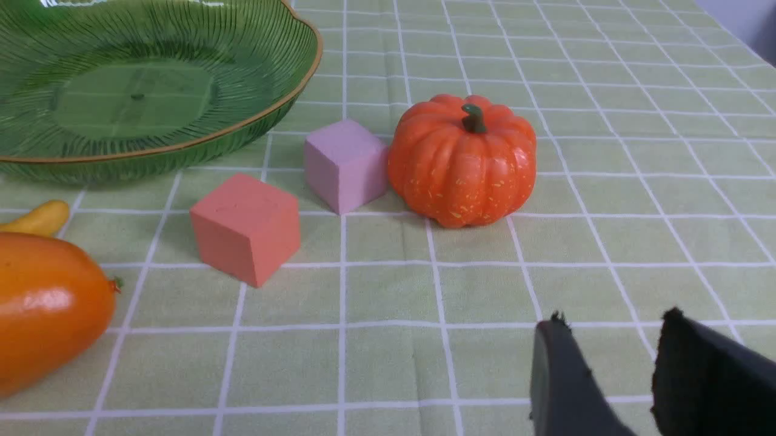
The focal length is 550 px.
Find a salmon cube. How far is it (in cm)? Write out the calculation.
Position in the image: (245, 227)
Endpoints: (196, 203), (295, 252)
Size in pixels = √((295 − 196)² + (252 − 203)²) = 110 px
Physical size ≈ 5.4 cm
Depth = focal length × physical size ÷ size in pixels = 550 × 5.4 ÷ 110 = 27.0 cm
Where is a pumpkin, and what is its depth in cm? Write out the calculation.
Position in the image: (462, 160)
Endpoints: (387, 161), (536, 161)
Size in pixels = 536 − 387 = 149 px
Physical size ≈ 8.1 cm
Depth = focal length × physical size ÷ size in pixels = 550 × 8.1 ÷ 149 = 29.9 cm
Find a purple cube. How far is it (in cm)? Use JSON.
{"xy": [346, 163], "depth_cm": 29.0}
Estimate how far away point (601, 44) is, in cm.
49.9
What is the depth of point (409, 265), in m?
0.289
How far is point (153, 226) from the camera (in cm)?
29.6
